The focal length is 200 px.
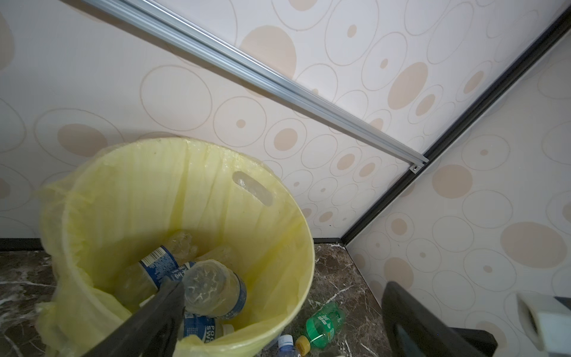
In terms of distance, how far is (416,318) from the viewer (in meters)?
0.07

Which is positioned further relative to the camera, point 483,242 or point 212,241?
point 483,242

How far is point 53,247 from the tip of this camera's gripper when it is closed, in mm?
166

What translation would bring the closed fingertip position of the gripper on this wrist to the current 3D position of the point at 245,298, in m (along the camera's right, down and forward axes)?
(-0.056, 0.120, 0.208)

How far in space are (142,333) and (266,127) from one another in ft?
1.26

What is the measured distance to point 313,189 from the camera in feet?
2.03

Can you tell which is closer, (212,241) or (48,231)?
(48,231)

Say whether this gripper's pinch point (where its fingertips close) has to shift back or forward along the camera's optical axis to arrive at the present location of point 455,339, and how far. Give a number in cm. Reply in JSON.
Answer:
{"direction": "back", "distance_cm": 3.3}

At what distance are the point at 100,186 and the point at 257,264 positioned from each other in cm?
25.8

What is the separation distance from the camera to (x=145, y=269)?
0.33 metres

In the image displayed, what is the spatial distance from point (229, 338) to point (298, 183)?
0.44m

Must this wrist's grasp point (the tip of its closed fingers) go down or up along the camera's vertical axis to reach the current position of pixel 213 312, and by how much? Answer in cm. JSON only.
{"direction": "down", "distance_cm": 11.8}

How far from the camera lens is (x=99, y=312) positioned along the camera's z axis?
124 millimetres

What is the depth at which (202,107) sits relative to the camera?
348 mm

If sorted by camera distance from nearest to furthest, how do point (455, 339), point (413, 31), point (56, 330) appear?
1. point (455, 339)
2. point (56, 330)
3. point (413, 31)

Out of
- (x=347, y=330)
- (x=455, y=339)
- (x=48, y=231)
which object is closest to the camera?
(x=455, y=339)

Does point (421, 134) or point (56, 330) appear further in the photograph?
point (421, 134)

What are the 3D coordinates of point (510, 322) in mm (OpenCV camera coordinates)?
(584, 345, 510)

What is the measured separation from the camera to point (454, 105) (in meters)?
0.59

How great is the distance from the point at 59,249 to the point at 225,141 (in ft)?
0.97

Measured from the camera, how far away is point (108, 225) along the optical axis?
0.26 meters

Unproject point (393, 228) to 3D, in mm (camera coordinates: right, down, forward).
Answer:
(427, 179, 769)

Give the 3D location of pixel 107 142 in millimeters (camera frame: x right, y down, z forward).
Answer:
(-290, -56, 330)

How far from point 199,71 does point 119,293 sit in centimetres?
35.1

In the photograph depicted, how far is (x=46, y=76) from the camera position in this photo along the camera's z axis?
254mm

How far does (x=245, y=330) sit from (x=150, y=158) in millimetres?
229

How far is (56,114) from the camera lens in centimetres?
28.2
